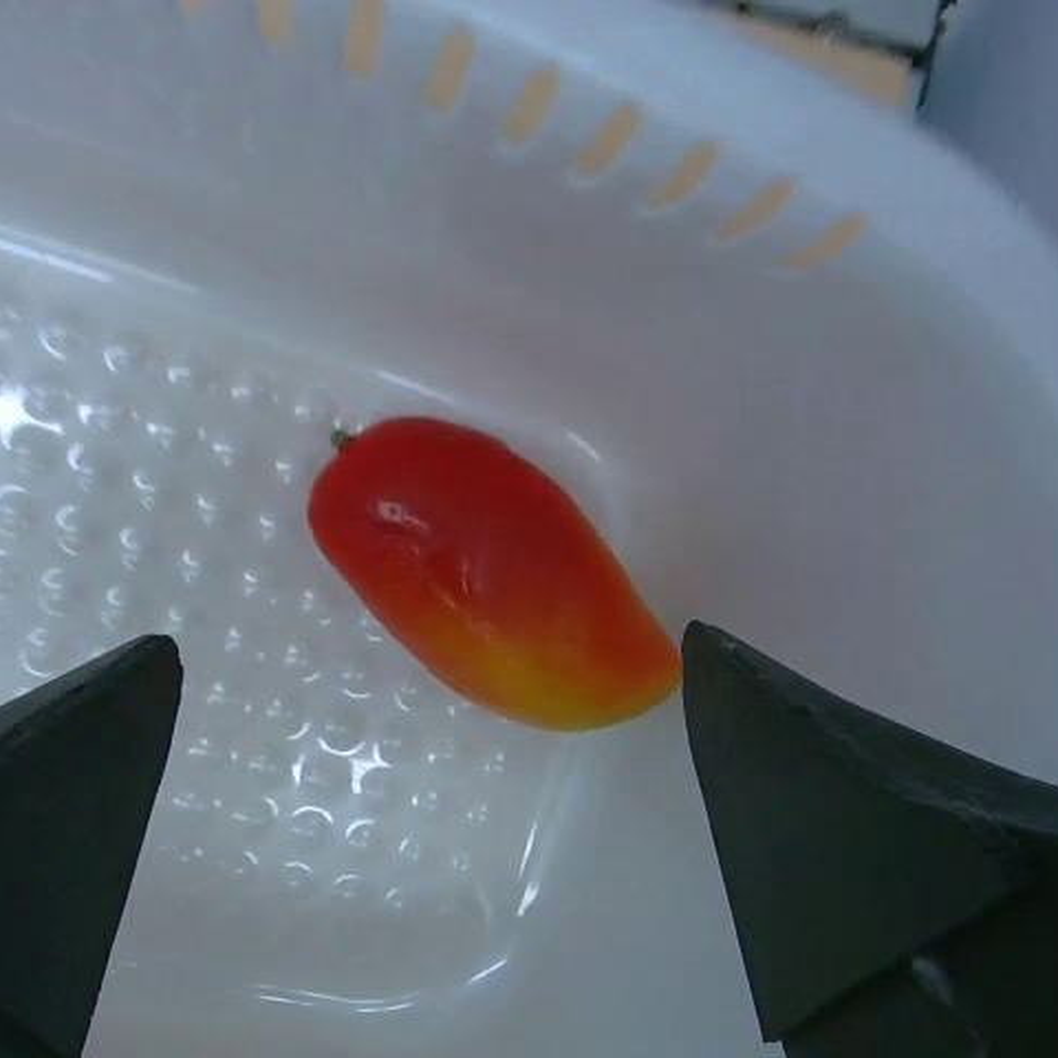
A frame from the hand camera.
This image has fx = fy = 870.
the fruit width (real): 0.06 metres
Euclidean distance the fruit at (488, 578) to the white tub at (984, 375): 0.12 metres
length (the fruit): 0.11 metres
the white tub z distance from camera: 0.14 metres
